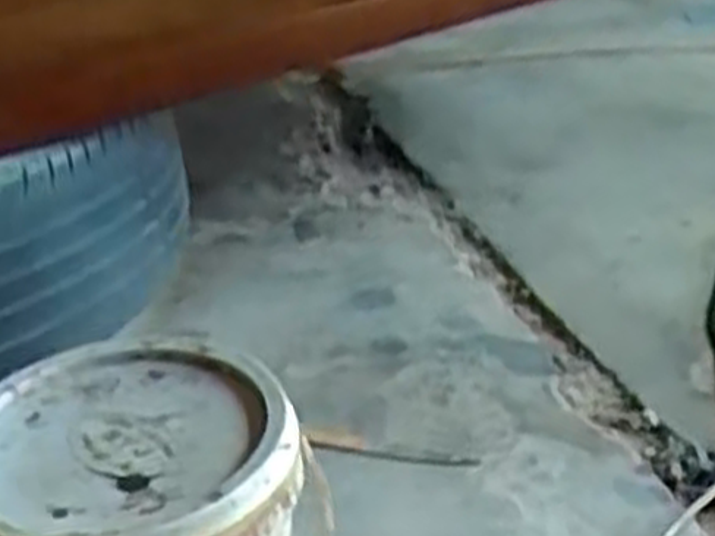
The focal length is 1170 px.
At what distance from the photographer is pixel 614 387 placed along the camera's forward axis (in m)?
0.931

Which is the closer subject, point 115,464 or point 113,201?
point 115,464

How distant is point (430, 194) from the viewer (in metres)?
1.264

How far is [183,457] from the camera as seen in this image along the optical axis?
2.003 feet

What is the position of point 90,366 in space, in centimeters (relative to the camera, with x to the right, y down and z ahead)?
(-15.8, 5.8, 68.2)

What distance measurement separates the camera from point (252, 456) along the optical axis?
57.7 centimetres

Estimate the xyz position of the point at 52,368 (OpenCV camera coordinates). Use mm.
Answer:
(-180, 59, 678)

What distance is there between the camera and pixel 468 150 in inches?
52.59

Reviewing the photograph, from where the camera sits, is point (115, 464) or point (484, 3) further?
point (484, 3)

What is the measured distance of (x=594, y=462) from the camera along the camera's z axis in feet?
2.801

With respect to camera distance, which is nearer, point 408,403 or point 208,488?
point 208,488

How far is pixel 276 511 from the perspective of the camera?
1.928 feet

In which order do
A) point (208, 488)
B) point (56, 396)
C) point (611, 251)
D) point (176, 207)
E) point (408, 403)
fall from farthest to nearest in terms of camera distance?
point (611, 251) → point (176, 207) → point (408, 403) → point (56, 396) → point (208, 488)

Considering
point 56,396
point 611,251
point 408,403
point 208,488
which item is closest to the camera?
point 208,488

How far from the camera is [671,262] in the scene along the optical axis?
1.087m

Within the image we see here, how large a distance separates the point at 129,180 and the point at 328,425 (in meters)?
0.261

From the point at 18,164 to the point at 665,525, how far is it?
1.790 feet

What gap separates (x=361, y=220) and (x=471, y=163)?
0.176 meters

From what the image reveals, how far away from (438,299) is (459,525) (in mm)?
302

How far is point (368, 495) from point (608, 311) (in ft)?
1.030

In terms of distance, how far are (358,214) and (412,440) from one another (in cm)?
39.0

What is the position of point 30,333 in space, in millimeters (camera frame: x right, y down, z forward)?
(-276, 55, 973)

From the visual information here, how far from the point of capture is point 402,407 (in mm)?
910
